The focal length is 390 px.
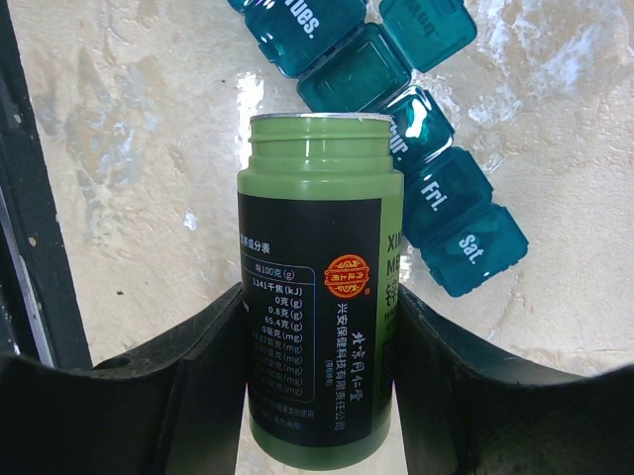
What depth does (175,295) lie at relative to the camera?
0.21 m

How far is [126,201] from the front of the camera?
0.636ft

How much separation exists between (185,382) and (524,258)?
0.17 m

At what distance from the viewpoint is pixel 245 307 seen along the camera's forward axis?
0.12 meters

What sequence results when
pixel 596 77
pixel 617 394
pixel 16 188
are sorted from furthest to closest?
1. pixel 16 188
2. pixel 596 77
3. pixel 617 394

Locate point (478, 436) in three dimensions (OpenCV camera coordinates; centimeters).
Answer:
(2.6, 3.3, 6.5)

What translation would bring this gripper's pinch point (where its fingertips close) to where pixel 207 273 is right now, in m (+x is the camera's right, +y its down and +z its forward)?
(-0.060, -0.002, 0.054)

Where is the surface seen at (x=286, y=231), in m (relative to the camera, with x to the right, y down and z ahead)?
(-0.010, -0.003, 0.098)

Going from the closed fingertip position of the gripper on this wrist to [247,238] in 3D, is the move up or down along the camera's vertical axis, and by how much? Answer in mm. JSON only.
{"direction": "up", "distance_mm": 19}

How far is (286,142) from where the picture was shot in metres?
0.10

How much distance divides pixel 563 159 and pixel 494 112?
0.04 meters

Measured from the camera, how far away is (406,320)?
114 millimetres

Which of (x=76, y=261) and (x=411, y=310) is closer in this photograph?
(x=411, y=310)

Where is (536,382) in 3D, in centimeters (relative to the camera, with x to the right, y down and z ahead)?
(3.4, 2.2, 6.1)

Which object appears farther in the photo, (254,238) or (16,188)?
(16,188)

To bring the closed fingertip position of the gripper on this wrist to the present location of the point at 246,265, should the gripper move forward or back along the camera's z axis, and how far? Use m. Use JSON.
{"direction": "back", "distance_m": 0.039}

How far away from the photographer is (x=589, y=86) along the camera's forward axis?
0.528ft

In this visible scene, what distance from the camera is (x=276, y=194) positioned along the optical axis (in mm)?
97

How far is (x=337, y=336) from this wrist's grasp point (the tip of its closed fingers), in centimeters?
4.7

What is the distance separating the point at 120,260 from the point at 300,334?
0.476 ft

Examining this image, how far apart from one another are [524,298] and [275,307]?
146mm

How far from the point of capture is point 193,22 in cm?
16.4

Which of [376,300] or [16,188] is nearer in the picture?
[376,300]

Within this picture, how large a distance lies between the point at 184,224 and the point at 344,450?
5.21 inches

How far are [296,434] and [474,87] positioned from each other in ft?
0.49

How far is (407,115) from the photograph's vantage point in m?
0.15

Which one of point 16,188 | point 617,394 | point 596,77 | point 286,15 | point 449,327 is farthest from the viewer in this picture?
point 16,188
